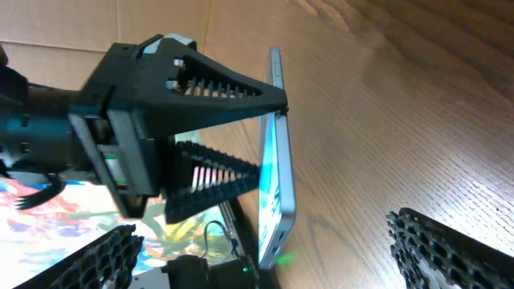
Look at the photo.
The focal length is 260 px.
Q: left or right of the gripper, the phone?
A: right
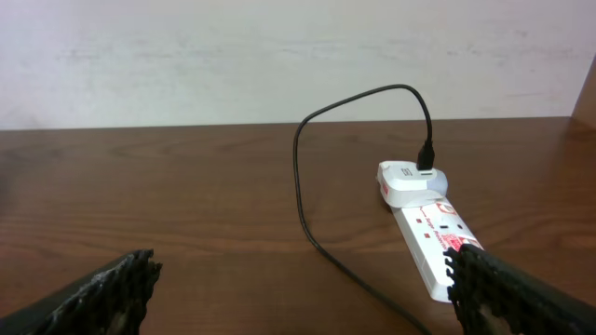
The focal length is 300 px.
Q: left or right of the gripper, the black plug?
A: right
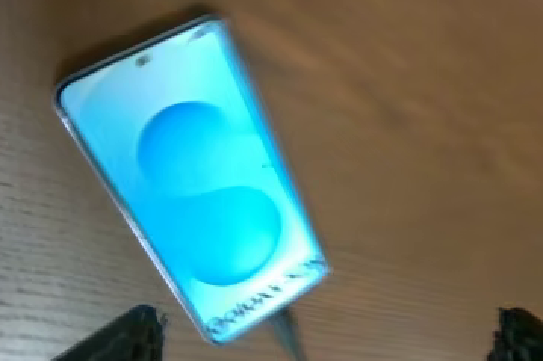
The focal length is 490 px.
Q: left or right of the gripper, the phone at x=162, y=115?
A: left
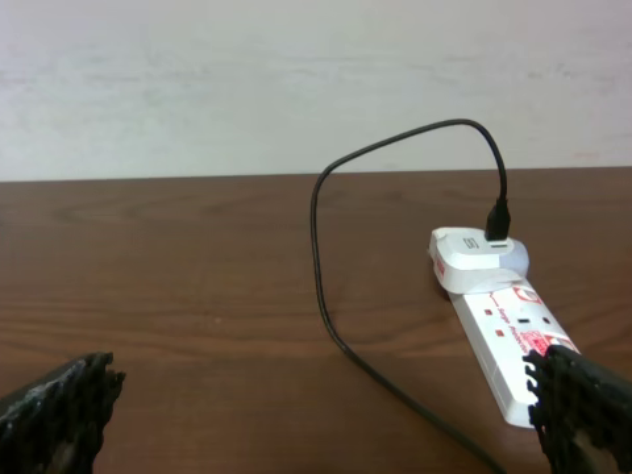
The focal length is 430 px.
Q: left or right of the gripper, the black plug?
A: right
